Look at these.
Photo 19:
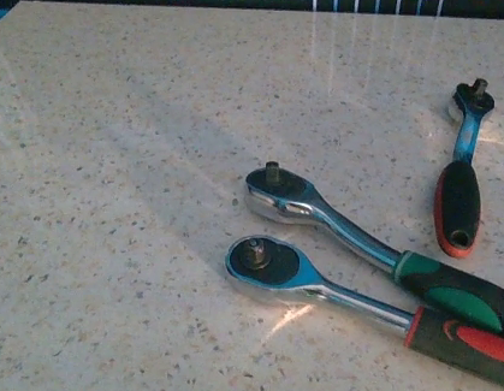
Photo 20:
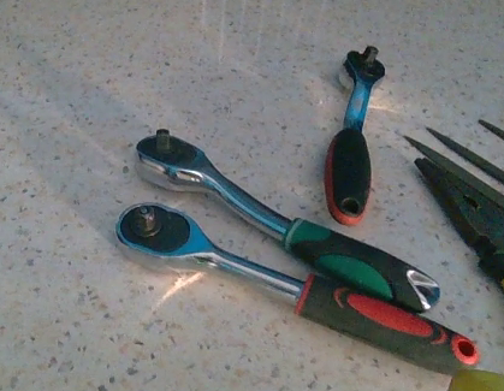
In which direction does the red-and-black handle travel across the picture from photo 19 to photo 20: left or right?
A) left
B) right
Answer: A
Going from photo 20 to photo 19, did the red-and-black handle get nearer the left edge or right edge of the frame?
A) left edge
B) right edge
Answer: B
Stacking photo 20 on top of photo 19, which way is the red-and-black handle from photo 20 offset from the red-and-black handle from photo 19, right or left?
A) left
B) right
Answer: A
